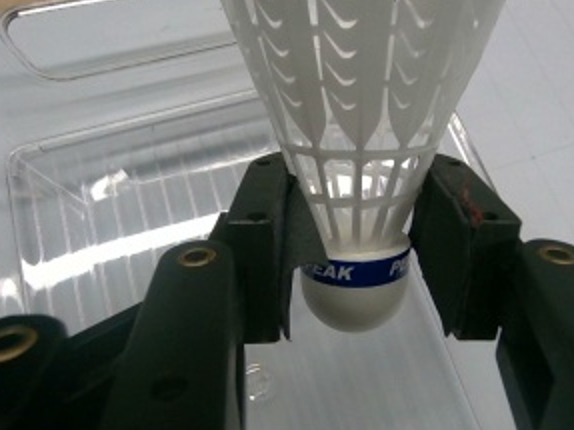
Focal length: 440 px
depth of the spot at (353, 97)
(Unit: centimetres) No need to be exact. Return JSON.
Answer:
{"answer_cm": 7}
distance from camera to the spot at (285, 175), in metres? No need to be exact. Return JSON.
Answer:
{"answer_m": 0.10}
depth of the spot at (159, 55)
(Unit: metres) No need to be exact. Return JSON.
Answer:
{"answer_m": 0.22}
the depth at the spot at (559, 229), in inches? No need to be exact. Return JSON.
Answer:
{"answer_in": 7}
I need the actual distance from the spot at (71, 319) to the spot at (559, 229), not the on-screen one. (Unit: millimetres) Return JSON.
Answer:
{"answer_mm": 211}
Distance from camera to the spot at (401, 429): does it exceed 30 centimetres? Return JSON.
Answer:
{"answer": false}
